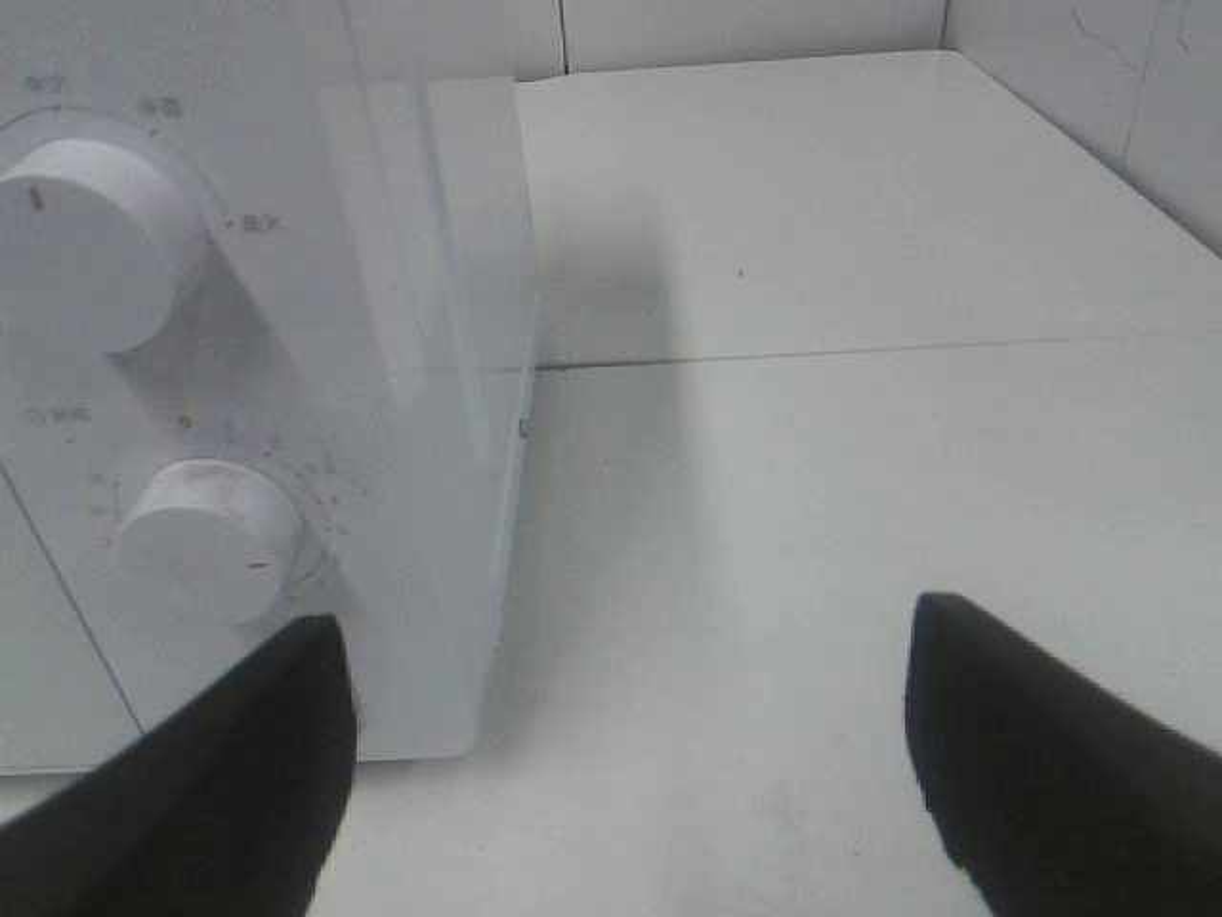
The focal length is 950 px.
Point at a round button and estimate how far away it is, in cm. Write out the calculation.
Position in the image: (104, 243)
Edge pixels: (104, 142), (104, 352)
Size in pixels = 352 - 142 = 210 px
Actual size: about 3.9 cm
Distance = focal length * actual size / size in pixels = 950 * 3.9 / 210 = 17.6 cm
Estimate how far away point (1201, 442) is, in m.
0.431
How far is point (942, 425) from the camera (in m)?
0.444
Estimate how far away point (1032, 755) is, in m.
0.090
